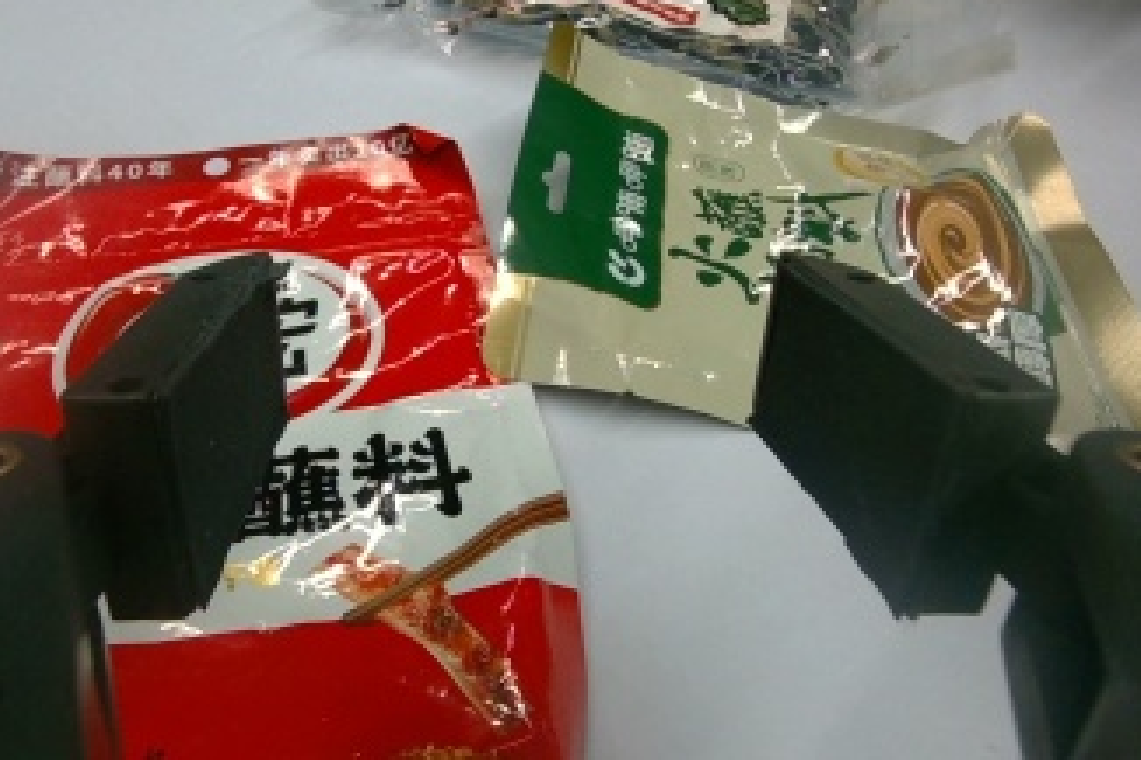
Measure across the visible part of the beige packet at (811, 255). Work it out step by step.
Actual span ≈ 17.4 cm
Opposite edges: (514, 198), (1139, 319)
Apparent span = √((1139 - 514)² + (319 - 198)²) = 637 px
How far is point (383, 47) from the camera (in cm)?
31.4
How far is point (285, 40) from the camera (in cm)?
31.5
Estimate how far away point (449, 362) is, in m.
0.204
